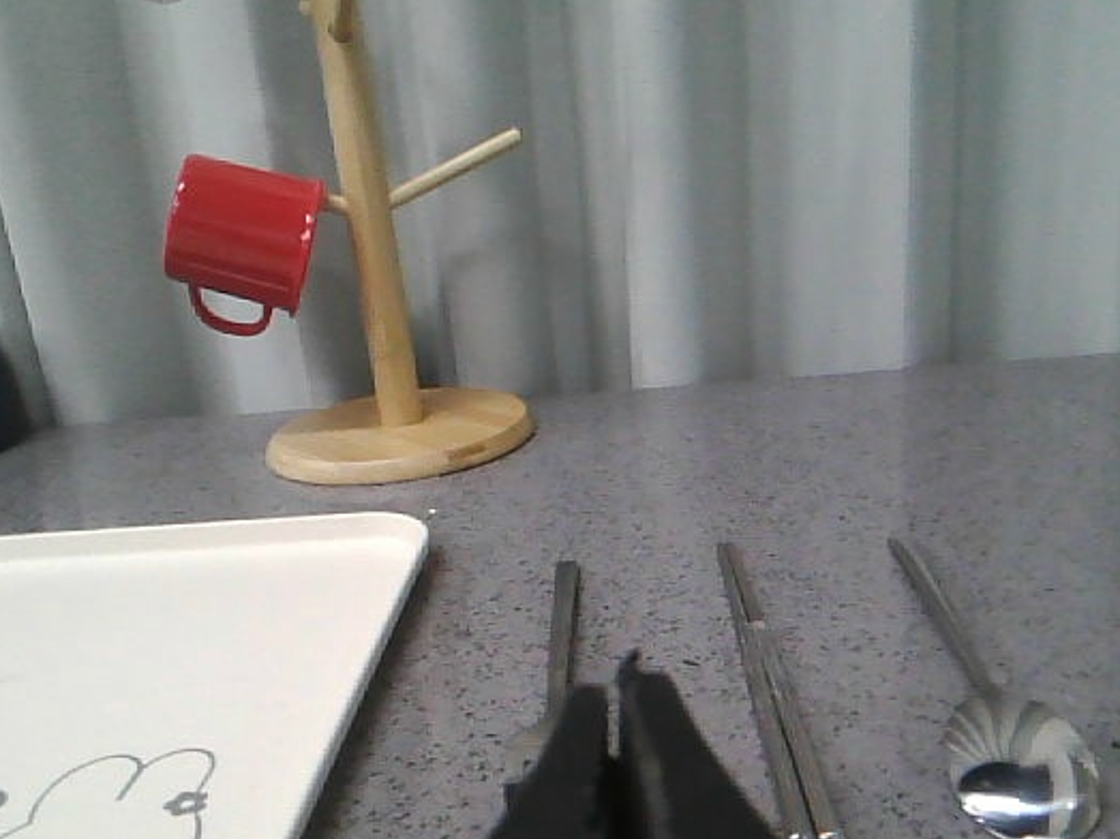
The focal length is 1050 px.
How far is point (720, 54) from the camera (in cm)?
61.8
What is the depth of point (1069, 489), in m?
0.465
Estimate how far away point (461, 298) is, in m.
0.672
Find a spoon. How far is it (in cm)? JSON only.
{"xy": [1024, 771], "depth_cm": 27.6}
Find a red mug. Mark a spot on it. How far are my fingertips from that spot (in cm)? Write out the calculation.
Where the fingertips would meet: at (628, 758), depth ≈ 11.7 cm
Red mug: at (245, 221), depth ≈ 53.0 cm
Ahead = object depth - fingertip depth = 53.0 - 11.7 = 41.3 cm
Right of the fingertips ≈ -18.1 cm
Down from the fingertips ≈ -15.6 cm
Straight-line distance = sqrt(ahead^2 + right^2 + down^2) = sqrt(41.3^2 + (-18.1)^2 + (-15.6)^2) = 47.7 cm
